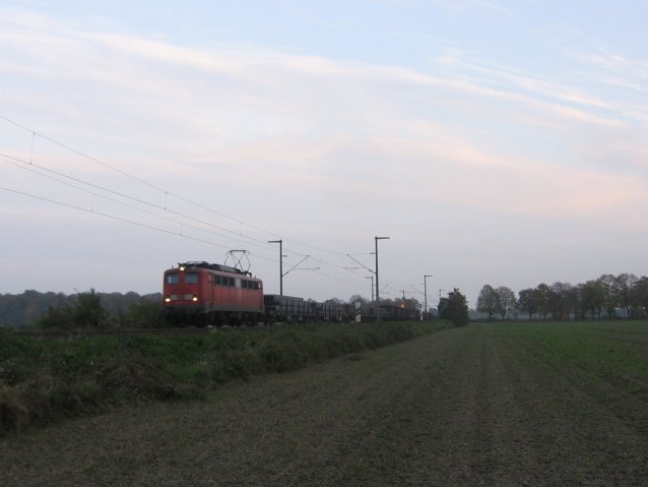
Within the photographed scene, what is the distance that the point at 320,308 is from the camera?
2348 inches

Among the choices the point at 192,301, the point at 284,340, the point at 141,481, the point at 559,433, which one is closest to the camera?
the point at 141,481

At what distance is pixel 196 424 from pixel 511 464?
6.13 m

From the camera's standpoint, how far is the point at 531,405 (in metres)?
15.6

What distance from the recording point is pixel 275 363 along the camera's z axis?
23117 mm

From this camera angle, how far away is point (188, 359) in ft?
63.3

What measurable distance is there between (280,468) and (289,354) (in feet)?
50.2

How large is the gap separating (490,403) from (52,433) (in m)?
10.1

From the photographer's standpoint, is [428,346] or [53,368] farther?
[428,346]

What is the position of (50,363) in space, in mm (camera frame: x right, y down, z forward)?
(-5727, 2517, 13652)

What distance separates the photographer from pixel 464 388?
63.2 ft

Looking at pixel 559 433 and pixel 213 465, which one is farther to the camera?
pixel 559 433

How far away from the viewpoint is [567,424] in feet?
42.0

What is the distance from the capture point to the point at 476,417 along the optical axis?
13858mm

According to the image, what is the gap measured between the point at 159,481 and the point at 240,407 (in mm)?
6739

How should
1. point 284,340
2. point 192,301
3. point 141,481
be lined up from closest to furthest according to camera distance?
1. point 141,481
2. point 284,340
3. point 192,301

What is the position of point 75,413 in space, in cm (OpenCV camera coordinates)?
(-493, 338, 1293)

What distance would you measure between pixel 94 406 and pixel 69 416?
93cm

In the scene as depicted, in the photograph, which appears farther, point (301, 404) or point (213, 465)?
point (301, 404)

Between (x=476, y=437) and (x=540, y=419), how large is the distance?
2629mm

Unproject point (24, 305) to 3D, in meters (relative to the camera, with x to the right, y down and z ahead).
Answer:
(-16.73, 3.49, 36.58)

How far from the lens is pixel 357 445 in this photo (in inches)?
418

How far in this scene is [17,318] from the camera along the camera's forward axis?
34556 millimetres
